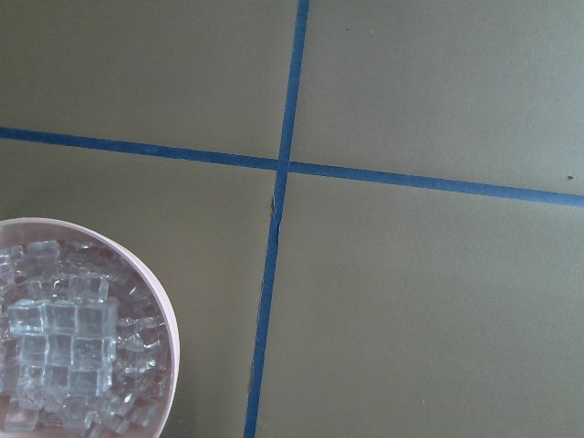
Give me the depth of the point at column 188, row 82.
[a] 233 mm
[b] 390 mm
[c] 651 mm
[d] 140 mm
b
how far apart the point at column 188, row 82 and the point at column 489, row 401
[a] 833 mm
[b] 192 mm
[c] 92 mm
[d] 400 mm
d
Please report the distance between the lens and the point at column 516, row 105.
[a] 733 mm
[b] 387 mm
b
